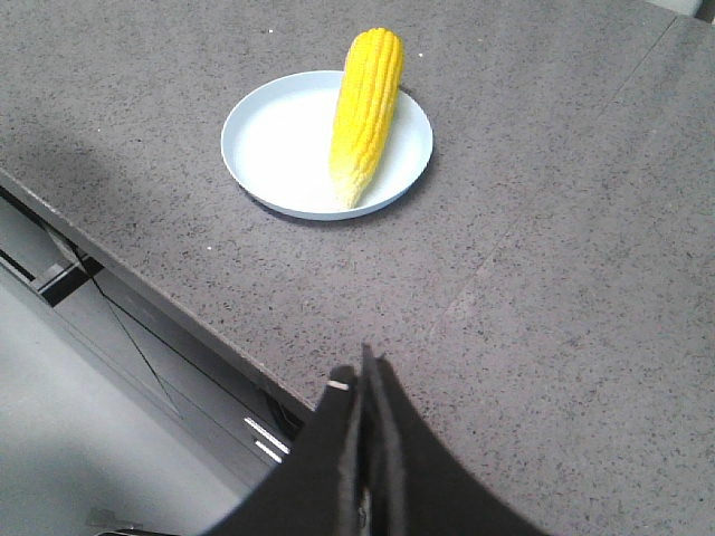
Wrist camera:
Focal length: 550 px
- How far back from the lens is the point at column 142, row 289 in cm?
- roughly 43 centimeters
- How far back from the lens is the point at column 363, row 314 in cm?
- roughly 40 centimeters
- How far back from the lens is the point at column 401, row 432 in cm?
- roughly 8 centimeters
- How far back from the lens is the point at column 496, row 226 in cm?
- roughly 45 centimeters
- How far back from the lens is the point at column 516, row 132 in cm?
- roughly 52 centimeters
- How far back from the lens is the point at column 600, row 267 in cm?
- roughly 42 centimeters
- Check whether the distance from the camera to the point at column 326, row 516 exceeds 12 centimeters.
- no
